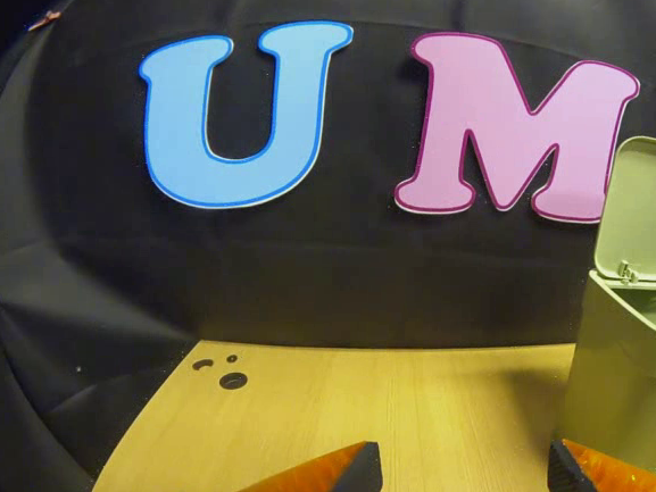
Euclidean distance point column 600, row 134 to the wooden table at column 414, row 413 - 0.562m
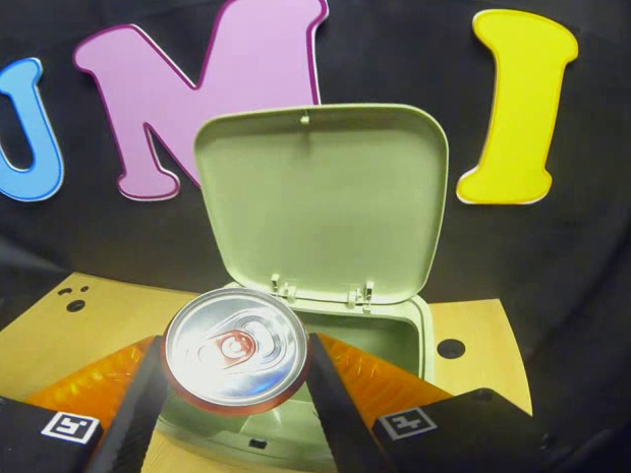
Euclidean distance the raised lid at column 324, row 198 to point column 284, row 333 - 0.134m
